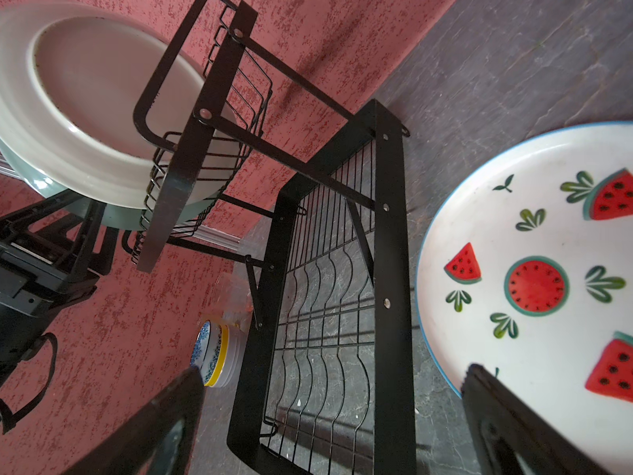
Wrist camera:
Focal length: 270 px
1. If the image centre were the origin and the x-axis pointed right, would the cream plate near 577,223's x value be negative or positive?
Positive.
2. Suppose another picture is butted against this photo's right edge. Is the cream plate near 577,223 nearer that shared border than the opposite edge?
Yes.
